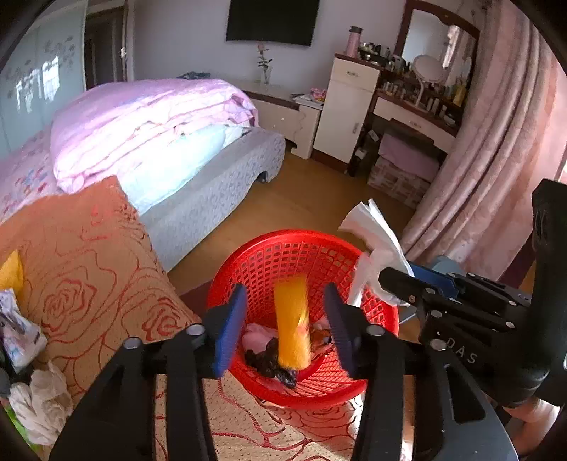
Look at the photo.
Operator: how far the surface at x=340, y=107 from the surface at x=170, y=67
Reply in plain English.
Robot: Close to 2538 millimeters.
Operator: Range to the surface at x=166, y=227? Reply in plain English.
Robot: It's 662 millimeters away.
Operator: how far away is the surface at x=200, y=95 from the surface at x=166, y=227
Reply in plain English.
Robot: 503 millimeters or so.
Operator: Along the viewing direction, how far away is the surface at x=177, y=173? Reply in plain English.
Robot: 694 millimeters from the camera.
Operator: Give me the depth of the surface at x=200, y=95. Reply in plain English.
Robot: About 651 millimeters from the camera.
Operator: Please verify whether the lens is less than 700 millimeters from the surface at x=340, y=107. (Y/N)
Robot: N
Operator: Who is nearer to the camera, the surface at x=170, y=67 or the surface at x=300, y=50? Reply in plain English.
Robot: Going with the surface at x=300, y=50.
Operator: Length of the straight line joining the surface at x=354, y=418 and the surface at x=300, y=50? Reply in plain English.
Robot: About 2012 millimeters apart.
